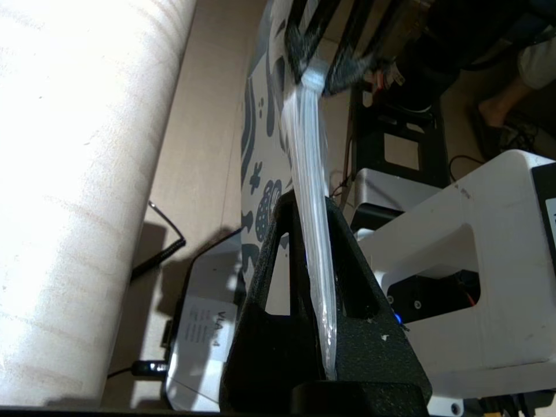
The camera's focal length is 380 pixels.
Q1. Tell me how far into the scene the point at (16, 97) sits, measured from the camera. No need to be exact.
A1. 193 millimetres

Q2. Given the point at (538, 215) and the point at (503, 110), return the one closer to the camera.
A2. the point at (538, 215)

Q3. I'd like to know the distance between the point at (117, 75) and the point at (538, 215). No need to be exact.
A3. 270 millimetres

Q4. Tell me how far it is between the point at (536, 205) and the point at (16, 97). No need to be exact.
A4. 308 millimetres

